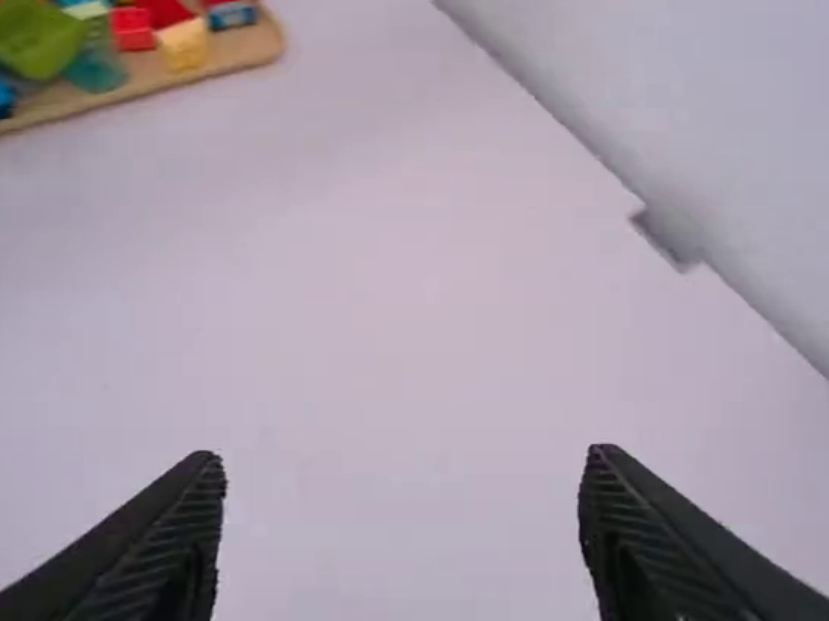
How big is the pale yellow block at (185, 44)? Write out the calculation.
Actual size ≈ 3.8 cm
Opposite edges: (179, 23), (192, 68)
Apparent size = √((192 - 179)² + (68 - 23)²) = 47 px
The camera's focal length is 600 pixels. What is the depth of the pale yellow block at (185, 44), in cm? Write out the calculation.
Distance = focal length · actual size / apparent size = 600 · 3.8 / 47 = 48.5 cm
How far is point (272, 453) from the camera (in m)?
0.368
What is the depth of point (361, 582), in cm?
33.7
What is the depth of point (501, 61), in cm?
64.8
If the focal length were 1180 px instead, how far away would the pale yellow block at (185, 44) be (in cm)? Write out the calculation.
Distance = focal length · actual size / apparent size = 1180 · 3.8 / 47 = 95.4 cm
